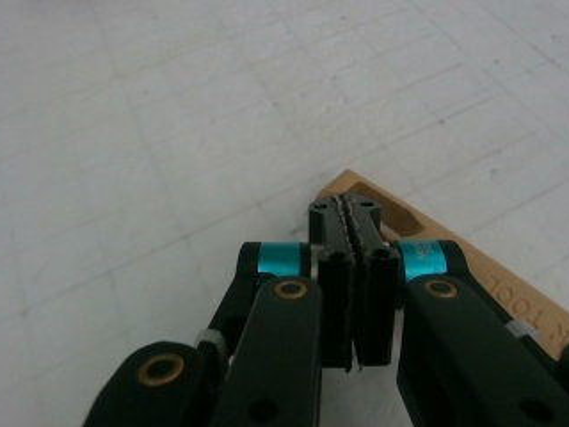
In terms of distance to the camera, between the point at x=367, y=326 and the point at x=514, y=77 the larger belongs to the point at x=514, y=77.
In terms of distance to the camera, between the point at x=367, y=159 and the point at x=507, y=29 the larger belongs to the point at x=507, y=29.
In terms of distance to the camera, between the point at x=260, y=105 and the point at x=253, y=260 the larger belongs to the point at x=260, y=105.
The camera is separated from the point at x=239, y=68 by fifteen centimetres.
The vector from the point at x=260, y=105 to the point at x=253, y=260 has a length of eight centimetres.
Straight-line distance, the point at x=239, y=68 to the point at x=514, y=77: ten centimetres.
